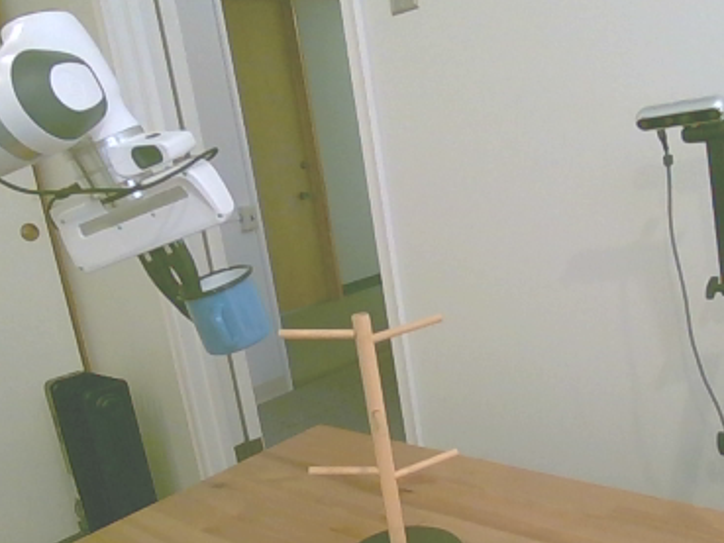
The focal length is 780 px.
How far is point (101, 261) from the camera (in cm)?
87.8
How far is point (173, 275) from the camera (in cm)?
88.1
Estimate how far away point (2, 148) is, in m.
0.715
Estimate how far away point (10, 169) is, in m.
0.752
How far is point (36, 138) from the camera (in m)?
0.710
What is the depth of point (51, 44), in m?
0.747
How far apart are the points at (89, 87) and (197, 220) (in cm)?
16.5
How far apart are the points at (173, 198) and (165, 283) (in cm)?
10.5
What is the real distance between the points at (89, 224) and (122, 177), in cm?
9.0
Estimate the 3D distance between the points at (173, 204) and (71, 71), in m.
0.162
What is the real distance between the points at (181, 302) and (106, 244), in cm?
10.2
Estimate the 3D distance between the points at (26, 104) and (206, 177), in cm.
18.5
